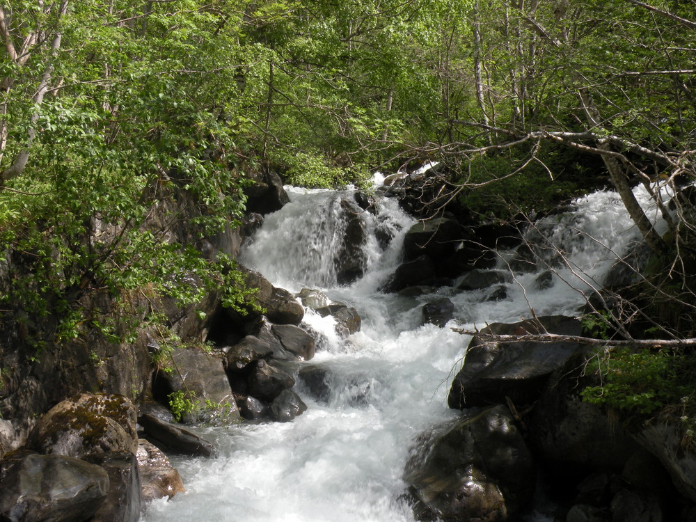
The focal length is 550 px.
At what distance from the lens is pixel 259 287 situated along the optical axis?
443 inches

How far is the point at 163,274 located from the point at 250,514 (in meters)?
2.72

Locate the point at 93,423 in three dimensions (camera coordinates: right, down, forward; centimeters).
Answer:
(-282, 180, 611)

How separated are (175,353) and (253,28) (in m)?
6.47

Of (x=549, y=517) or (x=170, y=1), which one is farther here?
(x=170, y=1)

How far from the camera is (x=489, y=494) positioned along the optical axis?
591 centimetres

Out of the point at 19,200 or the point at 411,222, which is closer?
the point at 19,200

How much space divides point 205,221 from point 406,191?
10.9 meters

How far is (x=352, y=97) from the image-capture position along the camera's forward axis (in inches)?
411

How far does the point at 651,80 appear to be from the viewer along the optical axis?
20.9 ft

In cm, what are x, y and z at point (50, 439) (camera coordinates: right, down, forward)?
(-313, 188, 580)

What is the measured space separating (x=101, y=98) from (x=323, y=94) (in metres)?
4.33

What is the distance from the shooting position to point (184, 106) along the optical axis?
5707mm

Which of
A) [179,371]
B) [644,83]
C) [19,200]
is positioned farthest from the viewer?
[179,371]

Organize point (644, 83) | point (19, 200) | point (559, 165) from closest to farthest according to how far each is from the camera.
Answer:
point (19, 200), point (644, 83), point (559, 165)

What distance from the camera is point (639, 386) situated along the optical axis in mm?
5535

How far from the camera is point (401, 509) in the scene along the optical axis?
600 centimetres

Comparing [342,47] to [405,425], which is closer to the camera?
[405,425]

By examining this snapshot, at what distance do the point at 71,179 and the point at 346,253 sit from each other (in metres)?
9.76

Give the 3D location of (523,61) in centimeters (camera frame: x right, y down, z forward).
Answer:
(218, -248, 686)

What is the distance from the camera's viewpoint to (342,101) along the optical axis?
8977 mm

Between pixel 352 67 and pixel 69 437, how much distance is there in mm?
8076

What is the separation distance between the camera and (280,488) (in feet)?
21.2
